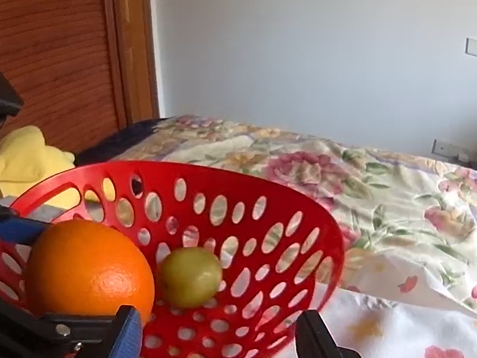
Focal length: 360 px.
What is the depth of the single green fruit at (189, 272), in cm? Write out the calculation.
True size: about 5.0 cm
Edges: (182, 247), (199, 307)
Apparent size = sqrt((199 - 182)^2 + (307 - 247)^2) = 62 px
Depth = focal length * true size / apparent size = 360 * 5.0 / 62 = 29.0 cm
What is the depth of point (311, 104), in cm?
192.5
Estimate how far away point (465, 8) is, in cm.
120.7
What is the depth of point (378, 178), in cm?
102.5
